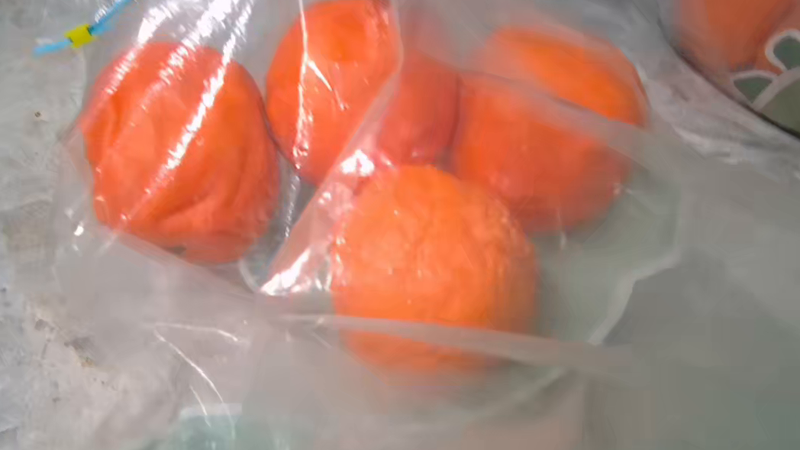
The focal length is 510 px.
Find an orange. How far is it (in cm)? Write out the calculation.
Pixel: (179, 150)
Edge pixels: (92, 168), (269, 139)
Span in the image = sqrt((269 - 92)**2 + (168 - 139)**2) = 179 px
Real span ~ 6.1 cm
Distance from the camera = focal length * real span / span in the image = 510 * 6.1 / 179 = 17.4 cm
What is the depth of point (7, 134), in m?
0.29
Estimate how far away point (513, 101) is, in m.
0.17
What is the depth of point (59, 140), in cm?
28.5
